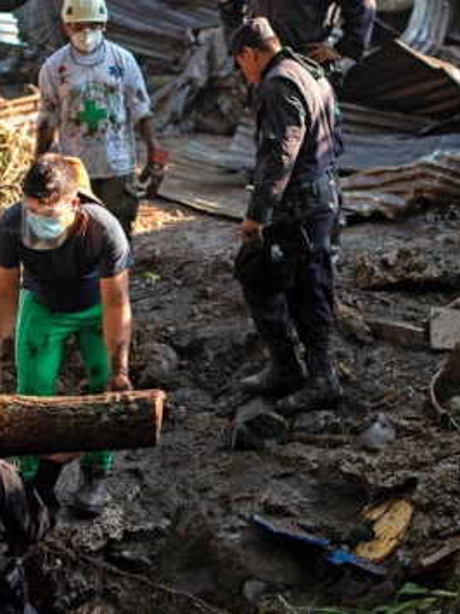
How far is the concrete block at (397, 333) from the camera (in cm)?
670.7
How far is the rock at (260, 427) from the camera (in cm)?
600.8
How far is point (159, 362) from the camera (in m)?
6.688
